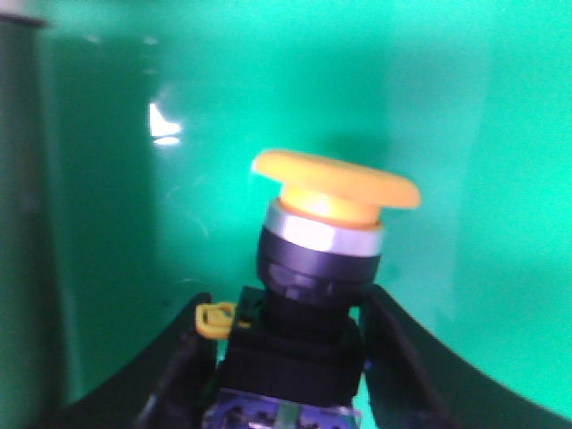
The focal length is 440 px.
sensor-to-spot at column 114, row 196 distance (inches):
5.6
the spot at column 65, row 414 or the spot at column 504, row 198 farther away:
spot at column 504, row 198
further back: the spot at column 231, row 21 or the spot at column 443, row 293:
spot at column 443, row 293
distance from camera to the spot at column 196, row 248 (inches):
5.8
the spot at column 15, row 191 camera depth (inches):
3.4
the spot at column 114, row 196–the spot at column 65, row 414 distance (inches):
3.3
